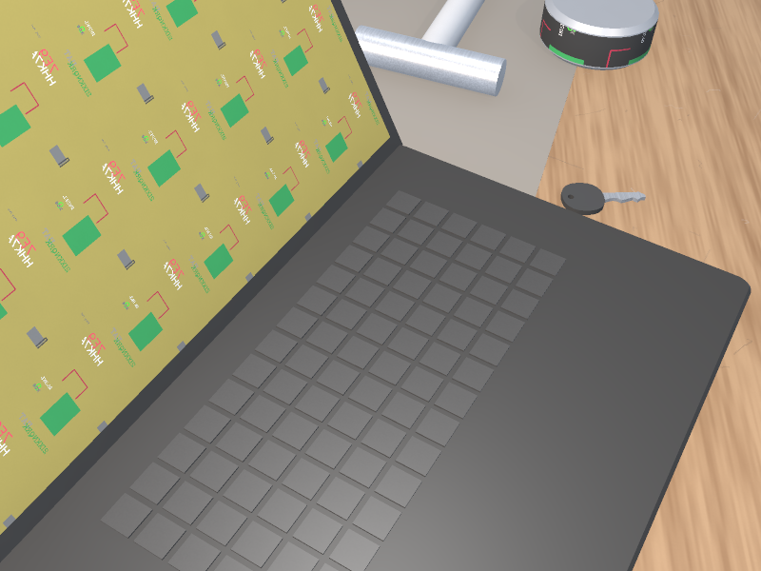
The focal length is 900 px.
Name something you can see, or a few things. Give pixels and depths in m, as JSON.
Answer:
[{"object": "can", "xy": [598, 31], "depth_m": 0.651}, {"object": "hammer", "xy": [437, 51], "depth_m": 0.640}]

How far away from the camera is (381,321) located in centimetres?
48.1

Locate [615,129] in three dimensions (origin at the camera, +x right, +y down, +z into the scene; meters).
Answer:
(0.163, -0.108, 0.626)

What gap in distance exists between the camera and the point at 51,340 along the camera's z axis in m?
0.399

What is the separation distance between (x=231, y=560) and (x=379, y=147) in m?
0.282

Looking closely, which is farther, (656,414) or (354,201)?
(354,201)

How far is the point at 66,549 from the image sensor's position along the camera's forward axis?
1.271 ft

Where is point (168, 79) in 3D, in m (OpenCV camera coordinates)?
(-0.104, -0.102, 0.445)

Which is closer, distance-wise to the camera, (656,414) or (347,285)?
(656,414)

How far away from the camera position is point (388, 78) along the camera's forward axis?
25.97 inches

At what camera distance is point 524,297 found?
0.496 m

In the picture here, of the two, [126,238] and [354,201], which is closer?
[126,238]

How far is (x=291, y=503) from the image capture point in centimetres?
40.5

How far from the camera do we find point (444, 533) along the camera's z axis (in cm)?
39.8

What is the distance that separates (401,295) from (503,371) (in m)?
0.073

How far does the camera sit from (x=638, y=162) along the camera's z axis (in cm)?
60.2

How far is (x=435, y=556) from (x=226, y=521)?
93mm

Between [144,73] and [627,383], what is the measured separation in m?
0.284
